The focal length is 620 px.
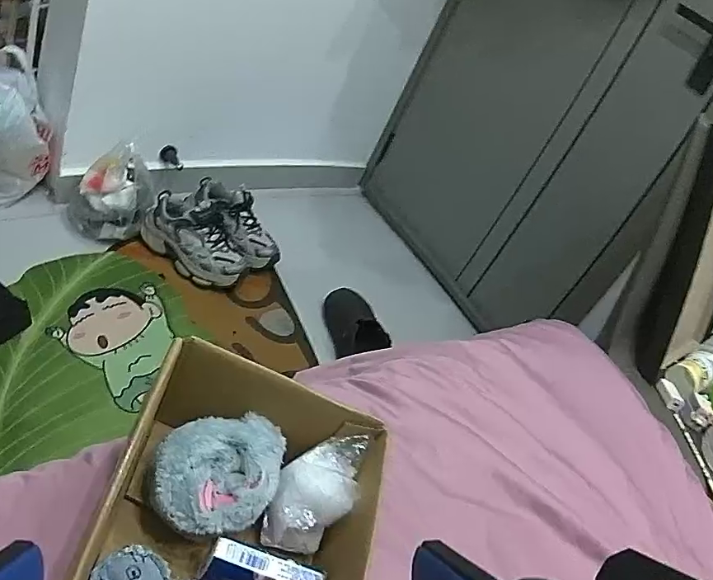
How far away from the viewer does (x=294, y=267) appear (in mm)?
1380

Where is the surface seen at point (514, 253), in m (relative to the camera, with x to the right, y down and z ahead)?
(0.380, -0.095, 1.440)

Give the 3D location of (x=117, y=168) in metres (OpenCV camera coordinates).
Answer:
(-0.457, -0.252, 1.134)

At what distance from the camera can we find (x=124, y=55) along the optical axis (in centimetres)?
108.9

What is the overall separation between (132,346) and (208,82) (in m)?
0.613

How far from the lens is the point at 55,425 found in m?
0.827

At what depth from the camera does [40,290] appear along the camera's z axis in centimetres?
101.2

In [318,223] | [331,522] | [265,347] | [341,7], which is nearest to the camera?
[331,522]

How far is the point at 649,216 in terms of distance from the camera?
46.18 inches

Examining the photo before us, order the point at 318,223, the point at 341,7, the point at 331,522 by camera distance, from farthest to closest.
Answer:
1. the point at 318,223
2. the point at 341,7
3. the point at 331,522

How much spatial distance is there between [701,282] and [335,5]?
0.938m

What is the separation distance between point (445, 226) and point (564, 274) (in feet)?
1.186

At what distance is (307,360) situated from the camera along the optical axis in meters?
1.175

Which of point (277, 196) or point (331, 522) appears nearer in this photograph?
point (331, 522)

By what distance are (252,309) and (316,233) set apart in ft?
1.231

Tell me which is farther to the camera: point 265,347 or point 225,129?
point 225,129

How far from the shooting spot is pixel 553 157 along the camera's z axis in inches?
52.26

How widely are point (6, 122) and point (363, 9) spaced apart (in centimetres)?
82.4

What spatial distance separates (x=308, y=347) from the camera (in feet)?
3.953

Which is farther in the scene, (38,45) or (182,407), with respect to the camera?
(38,45)

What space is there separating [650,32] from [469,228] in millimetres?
681

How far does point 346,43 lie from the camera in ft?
4.567

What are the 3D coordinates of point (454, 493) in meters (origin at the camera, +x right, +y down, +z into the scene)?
(0.086, 0.166, 0.492)
